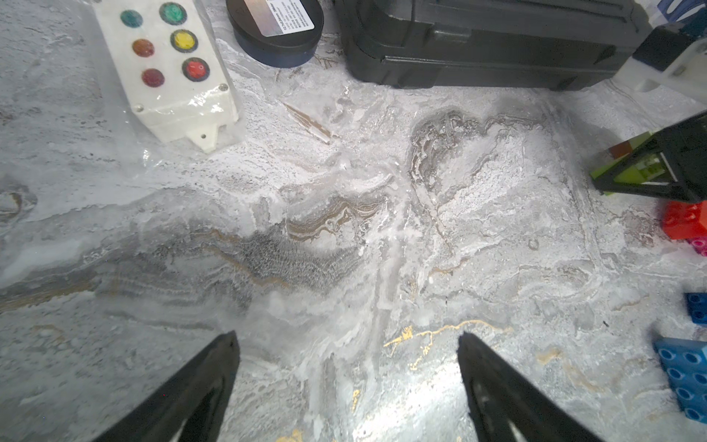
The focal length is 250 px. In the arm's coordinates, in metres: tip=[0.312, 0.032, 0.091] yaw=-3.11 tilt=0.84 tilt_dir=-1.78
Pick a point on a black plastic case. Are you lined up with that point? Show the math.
Black plastic case: pixel (560, 45)
Where the gripper would land if lowered straight down: (317, 328)
Gap right in the image ≈ 0.217 m
Gap up in the image ≈ 0.233 m
Image right, in the arm's axes = (cos(yaw), sin(yaw)) = (cos(-3.11), sin(-3.11)) = (-1.000, -0.032)
Image up, in the arm's axes = (-sin(yaw), cos(yaw)) = (0.032, -1.000)
Move = gap right · image right + gap up · image up = 0.217 · (-1.000, -0.032) + 0.233 · (0.032, -1.000) = (-0.210, -0.240) m
New position = tip + move = (0.312, 0.032) + (-0.210, -0.240) = (0.102, -0.208) m
Length of the move = √((-0.210)² + (-0.240)²) = 0.319 m
Lined up (within 0.02 m)? 0.319 ≥ 0.02, so no
